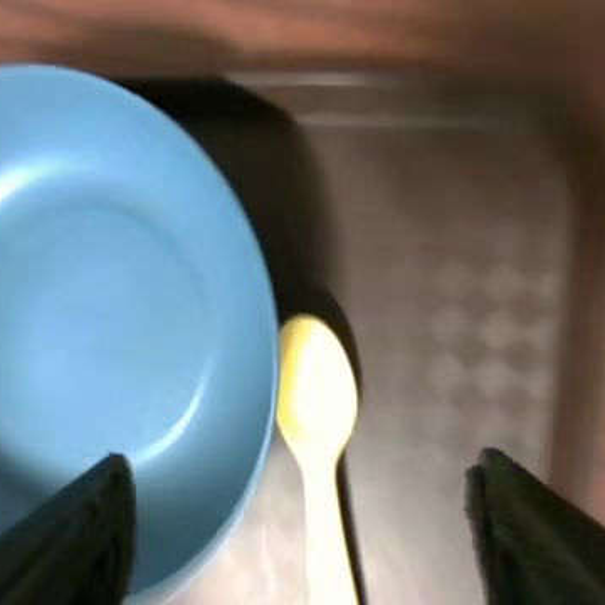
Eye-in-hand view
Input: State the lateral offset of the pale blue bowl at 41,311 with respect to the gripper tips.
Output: It's 114 millimeters left.
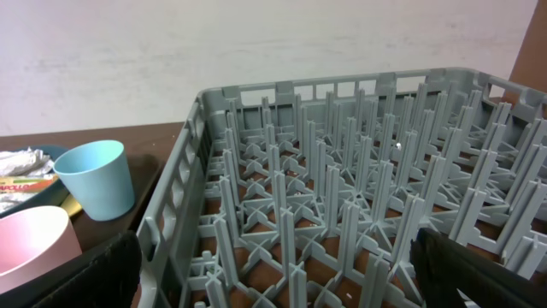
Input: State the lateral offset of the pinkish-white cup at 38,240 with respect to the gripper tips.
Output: It's 213 millimeters left.
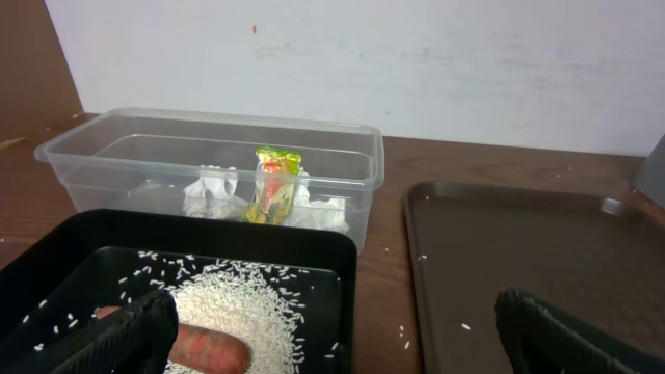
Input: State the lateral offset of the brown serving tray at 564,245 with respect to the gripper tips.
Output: It's 259 millimeters right.
